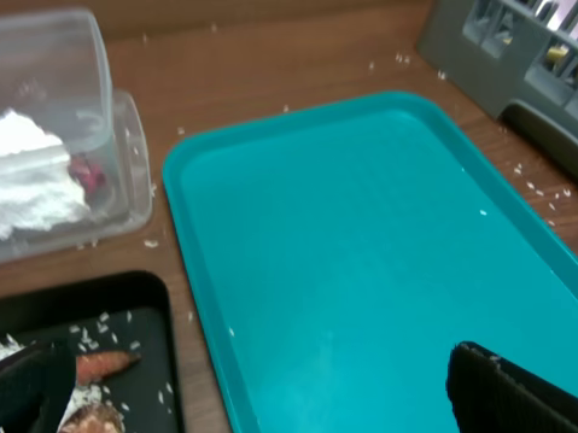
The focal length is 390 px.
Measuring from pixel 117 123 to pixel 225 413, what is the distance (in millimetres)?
311

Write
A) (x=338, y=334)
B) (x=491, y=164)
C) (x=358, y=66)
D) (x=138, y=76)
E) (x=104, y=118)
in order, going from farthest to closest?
(x=358, y=66)
(x=138, y=76)
(x=491, y=164)
(x=338, y=334)
(x=104, y=118)

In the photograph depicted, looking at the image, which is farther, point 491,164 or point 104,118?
point 491,164

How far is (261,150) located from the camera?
401 millimetres

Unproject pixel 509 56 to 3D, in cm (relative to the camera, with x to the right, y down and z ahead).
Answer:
(23.2, -16.9, 42.7)

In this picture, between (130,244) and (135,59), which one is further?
(135,59)

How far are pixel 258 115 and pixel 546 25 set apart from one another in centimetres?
29.2

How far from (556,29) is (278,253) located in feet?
1.110

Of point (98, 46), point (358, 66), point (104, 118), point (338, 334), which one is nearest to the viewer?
point (104, 118)

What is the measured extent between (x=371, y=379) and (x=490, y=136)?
308 millimetres

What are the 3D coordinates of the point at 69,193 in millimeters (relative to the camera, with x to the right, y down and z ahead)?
(-185, -19, 317)

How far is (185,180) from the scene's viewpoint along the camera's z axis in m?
0.370

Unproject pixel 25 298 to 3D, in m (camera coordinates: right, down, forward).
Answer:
(-0.177, 0.055, 0.251)

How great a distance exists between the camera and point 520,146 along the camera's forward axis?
1.432ft

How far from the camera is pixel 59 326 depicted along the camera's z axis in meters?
0.278

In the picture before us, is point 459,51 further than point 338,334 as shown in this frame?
Yes

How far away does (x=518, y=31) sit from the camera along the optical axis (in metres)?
0.412

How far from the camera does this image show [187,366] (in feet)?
0.891

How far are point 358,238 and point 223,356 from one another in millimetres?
152

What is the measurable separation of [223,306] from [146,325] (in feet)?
0.192

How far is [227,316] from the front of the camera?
294mm

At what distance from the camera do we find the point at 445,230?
1.177ft

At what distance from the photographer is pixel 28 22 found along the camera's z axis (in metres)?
0.335
